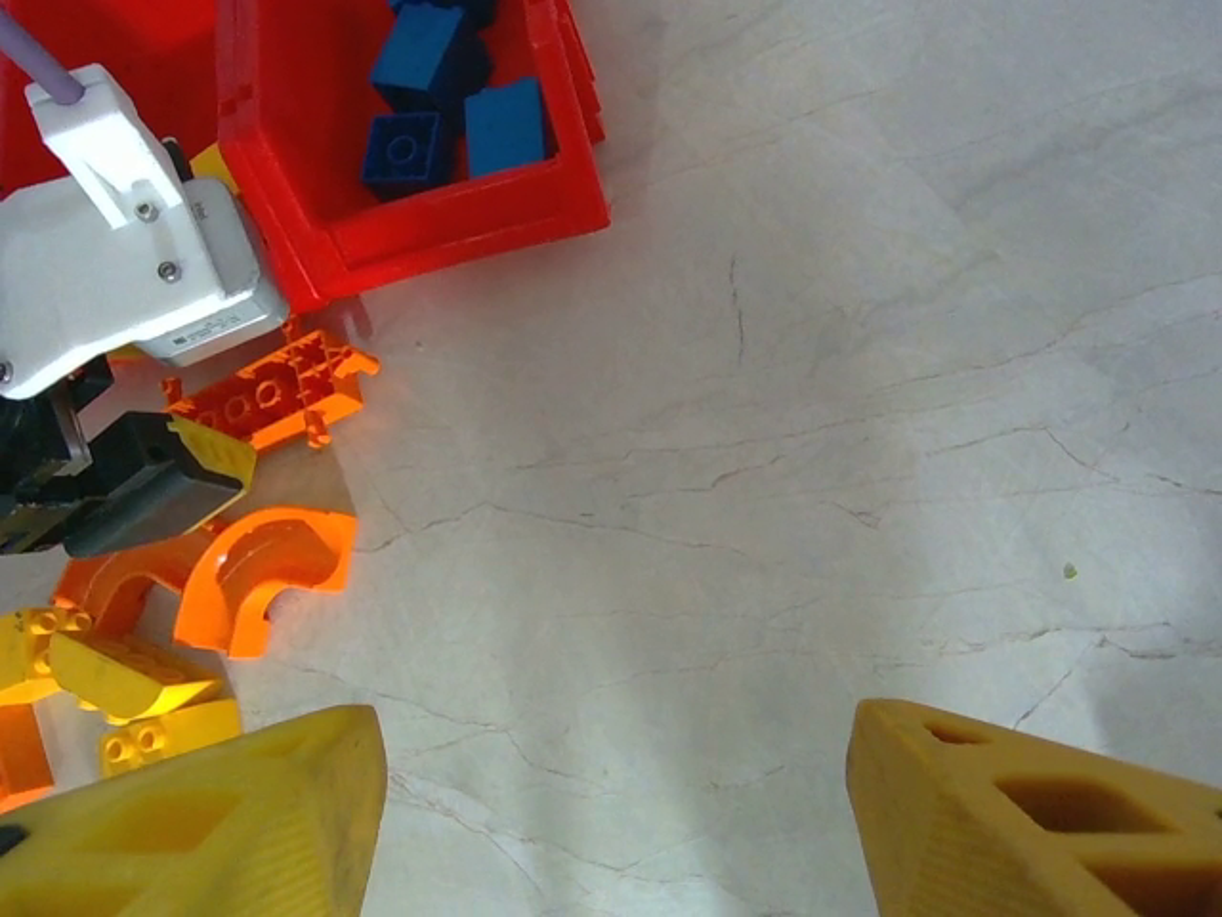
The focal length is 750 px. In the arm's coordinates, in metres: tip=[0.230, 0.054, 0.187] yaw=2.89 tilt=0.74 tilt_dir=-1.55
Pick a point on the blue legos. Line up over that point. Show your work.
Blue legos: pixel (442, 98)
Where the gripper would land: (735, 684)
Error right in the image: about -0.105 m
Error up in the image: about 0.235 m
Image right, in the arm's axes = (cos(yaw), sin(yaw)) = (cos(2.89), sin(2.89)) = (-0.969, 0.249)
Image up, in the arm's axes = (-sin(yaw), cos(yaw)) = (-0.249, -0.969)
Move = error right * image right + error up * image up = -0.105 * (-0.969, 0.249) + 0.235 * (-0.249, -0.969) = (0.043, -0.254) m
Target = tip + move = (0.230, 0.054) + (0.043, -0.254) = (0.273, -0.200) m
Length of the move = sqrt(0.043^2 + (-0.254)^2) = 0.258 m
Already lined up (within 0.02 m)? 0.258 >= 0.02, so no
